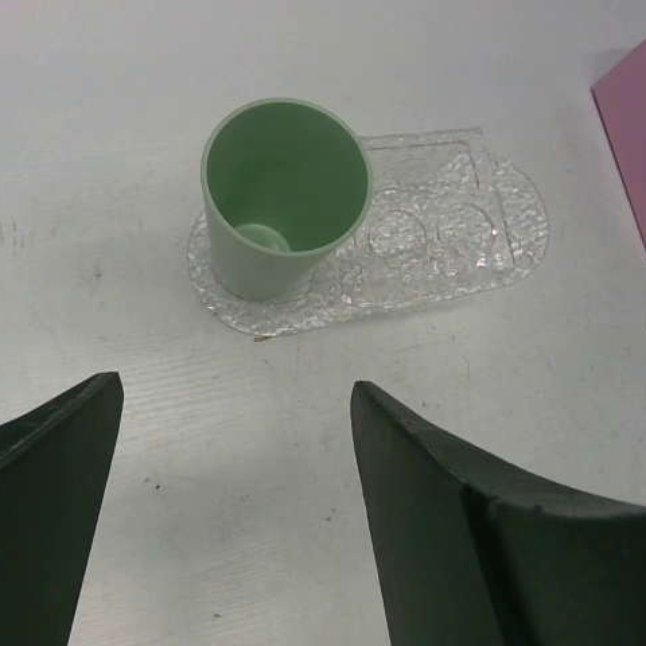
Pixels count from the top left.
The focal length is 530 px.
lateral offset of the green cup from the gripper fingers? Roughly is fine.
=> 1 in to the right.
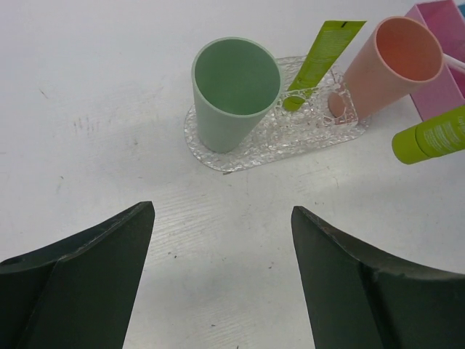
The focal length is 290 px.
lateral offset of the pink bin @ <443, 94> from the gripper fingers? Roughly is fine.
=> 12 in to the right.
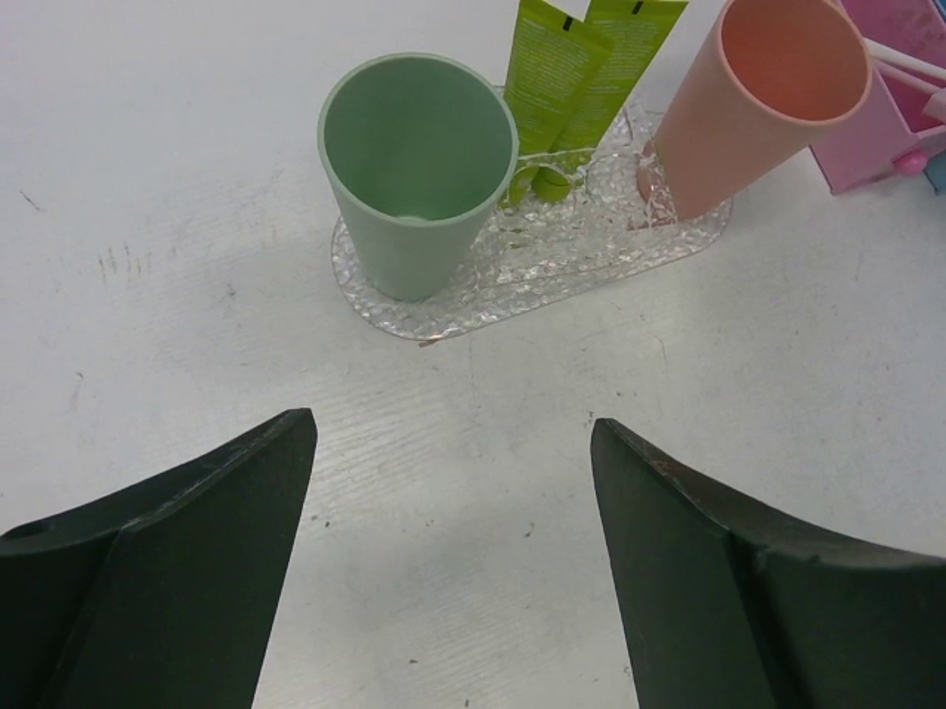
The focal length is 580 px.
lateral offset of the lime-green tube @ <639, 28> from the gripper fingers? Roughly is fine.
=> 3 in to the right.
